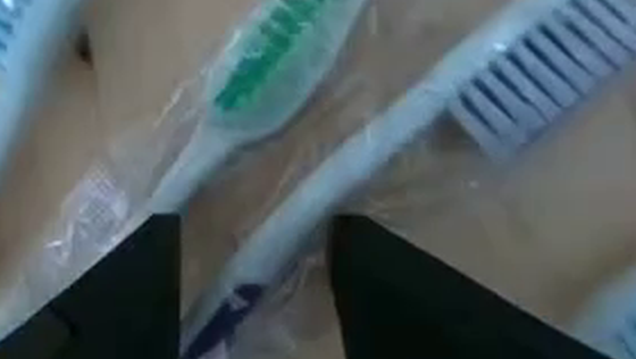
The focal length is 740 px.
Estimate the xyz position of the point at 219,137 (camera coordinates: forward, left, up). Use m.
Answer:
(0.105, 0.014, 0.006)

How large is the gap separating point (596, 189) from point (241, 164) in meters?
0.05

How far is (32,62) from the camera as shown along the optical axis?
0.358 feet

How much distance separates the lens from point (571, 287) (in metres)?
0.11

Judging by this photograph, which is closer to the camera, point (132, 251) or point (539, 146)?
point (132, 251)

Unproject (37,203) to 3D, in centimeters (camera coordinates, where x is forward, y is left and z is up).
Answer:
(11.4, 4.5, -0.4)

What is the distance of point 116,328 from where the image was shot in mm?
69

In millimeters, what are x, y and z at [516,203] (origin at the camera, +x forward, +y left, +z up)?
(112, -28, -3)

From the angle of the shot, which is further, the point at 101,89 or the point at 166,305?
the point at 101,89

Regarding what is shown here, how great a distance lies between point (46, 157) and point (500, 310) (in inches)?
2.84

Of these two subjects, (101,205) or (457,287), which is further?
(101,205)

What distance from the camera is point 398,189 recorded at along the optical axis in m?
0.11

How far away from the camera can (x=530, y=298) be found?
113 mm

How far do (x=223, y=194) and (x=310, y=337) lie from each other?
0.03 meters

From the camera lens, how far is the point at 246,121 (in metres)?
0.10

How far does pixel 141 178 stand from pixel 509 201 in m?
0.05

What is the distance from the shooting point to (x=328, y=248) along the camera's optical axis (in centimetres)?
10.9

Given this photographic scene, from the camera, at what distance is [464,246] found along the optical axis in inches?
4.44

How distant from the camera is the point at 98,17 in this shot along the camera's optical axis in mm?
113
